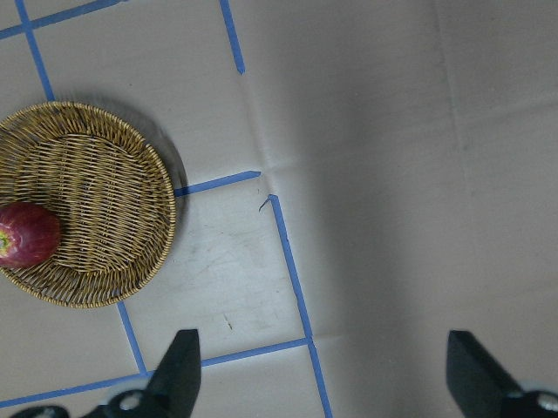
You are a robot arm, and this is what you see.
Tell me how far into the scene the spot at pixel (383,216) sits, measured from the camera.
about 516 millimeters

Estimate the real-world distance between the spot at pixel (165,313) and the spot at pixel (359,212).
about 289 millimeters

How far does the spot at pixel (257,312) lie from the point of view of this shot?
about 539 millimeters

